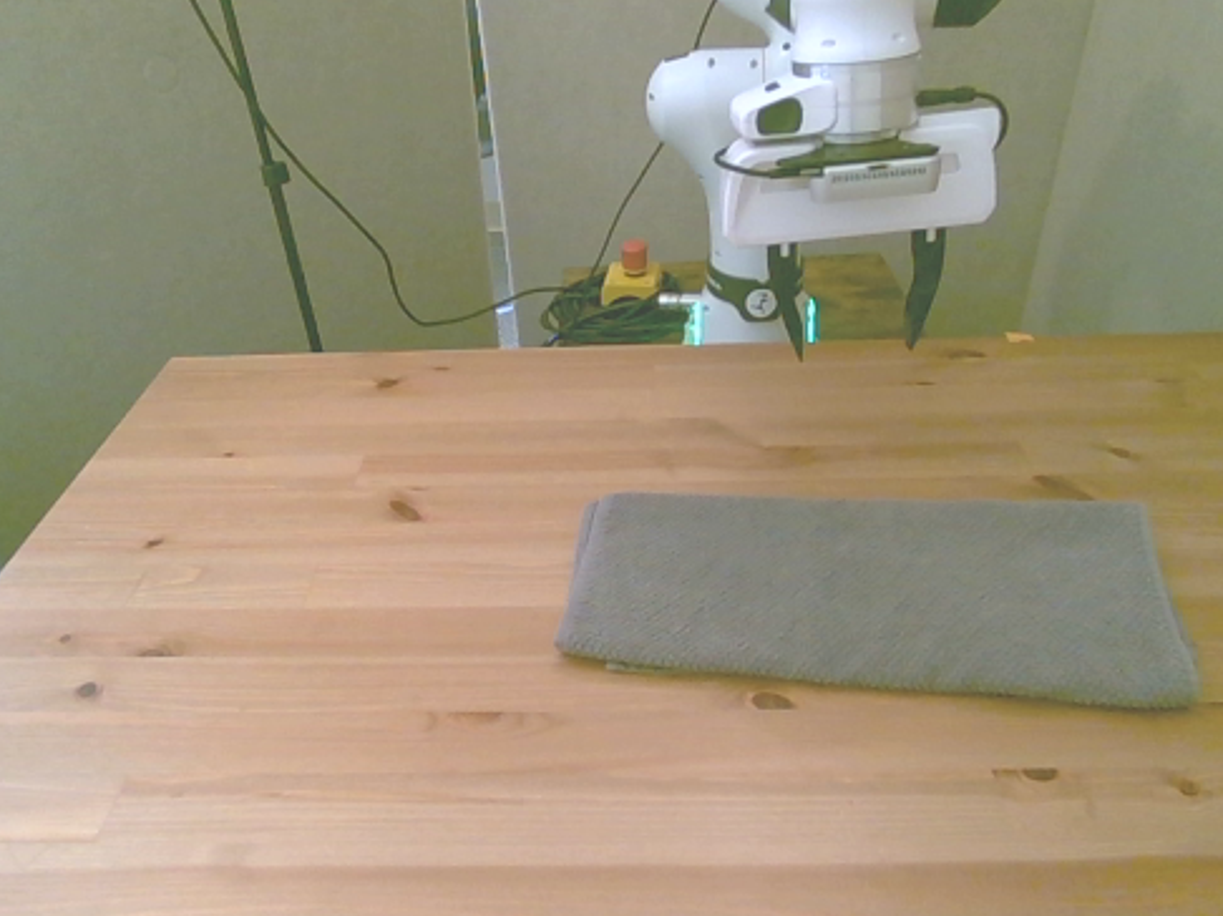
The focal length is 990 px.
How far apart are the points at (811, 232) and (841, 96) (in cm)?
10.2
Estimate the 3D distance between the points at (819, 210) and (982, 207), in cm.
11.8
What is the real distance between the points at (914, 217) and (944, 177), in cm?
3.4
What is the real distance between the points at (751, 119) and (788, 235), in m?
0.092
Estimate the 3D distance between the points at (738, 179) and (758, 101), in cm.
5.6
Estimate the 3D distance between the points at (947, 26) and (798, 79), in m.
0.148
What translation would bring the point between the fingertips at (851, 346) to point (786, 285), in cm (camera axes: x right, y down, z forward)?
-5.8, -4.3, -3.5
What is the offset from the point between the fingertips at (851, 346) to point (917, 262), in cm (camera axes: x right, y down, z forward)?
3.8, -5.9, -4.3
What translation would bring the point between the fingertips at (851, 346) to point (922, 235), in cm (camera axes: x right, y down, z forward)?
3.9, -7.8, -5.3
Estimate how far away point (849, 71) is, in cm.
64.9
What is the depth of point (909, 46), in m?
0.650
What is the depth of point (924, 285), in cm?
75.0
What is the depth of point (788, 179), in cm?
70.8
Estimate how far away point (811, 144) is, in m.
0.685
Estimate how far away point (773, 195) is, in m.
0.710
